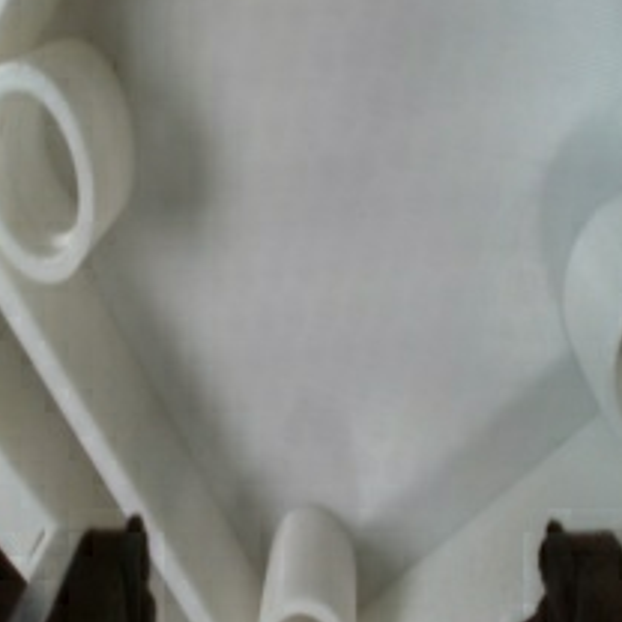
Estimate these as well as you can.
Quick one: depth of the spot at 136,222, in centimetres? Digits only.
14.8
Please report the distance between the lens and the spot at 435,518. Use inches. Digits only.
6.5
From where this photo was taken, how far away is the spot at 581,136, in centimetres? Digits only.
12.9
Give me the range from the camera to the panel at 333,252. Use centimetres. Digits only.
14.5
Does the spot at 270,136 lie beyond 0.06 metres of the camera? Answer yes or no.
Yes.
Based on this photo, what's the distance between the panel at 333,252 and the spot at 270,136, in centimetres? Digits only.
2.7
